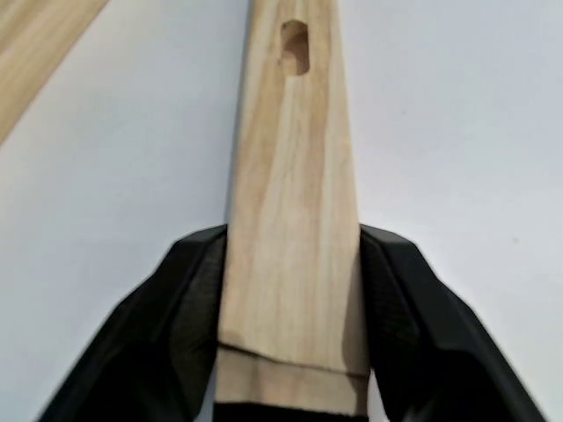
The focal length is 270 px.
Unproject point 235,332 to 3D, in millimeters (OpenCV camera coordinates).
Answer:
(-13, 29, 71)

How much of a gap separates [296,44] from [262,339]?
12.1 centimetres

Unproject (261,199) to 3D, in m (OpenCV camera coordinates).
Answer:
(-0.008, -0.008, 0.087)

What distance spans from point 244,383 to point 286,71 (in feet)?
0.371

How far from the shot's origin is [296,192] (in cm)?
8.8

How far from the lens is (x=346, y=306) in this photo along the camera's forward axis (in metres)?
0.074

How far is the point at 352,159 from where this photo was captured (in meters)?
0.094

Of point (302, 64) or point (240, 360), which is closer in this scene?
point (240, 360)

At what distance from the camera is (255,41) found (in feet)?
0.373

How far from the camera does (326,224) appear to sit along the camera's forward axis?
8.3 cm

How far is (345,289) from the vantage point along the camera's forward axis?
75 mm

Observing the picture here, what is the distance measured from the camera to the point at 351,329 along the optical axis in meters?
0.072

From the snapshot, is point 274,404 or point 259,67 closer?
point 274,404

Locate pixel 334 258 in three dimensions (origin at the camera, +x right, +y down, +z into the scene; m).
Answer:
(0.015, 0.010, 0.079)

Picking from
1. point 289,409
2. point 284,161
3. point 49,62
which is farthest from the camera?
point 49,62

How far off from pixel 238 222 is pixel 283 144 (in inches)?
1.32

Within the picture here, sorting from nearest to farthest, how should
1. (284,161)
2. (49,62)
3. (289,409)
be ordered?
(289,409)
(284,161)
(49,62)

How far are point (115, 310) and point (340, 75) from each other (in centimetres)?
11.0

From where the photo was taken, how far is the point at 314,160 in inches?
3.67

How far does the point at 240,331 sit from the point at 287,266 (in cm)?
2.1

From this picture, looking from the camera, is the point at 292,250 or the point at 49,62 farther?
the point at 49,62

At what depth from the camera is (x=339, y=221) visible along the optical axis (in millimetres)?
84
